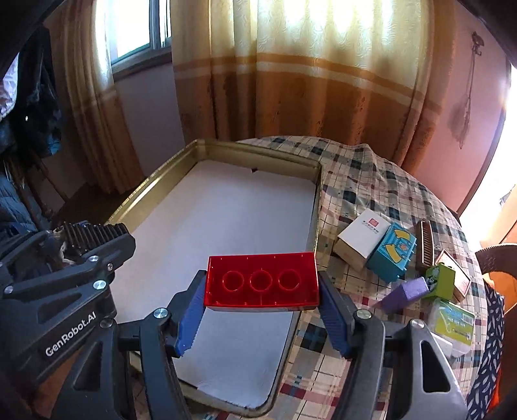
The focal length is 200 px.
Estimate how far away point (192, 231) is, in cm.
21.5
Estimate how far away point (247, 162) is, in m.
0.292
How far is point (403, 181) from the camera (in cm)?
30.3
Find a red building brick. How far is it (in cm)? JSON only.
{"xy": [261, 279], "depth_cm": 10.6}
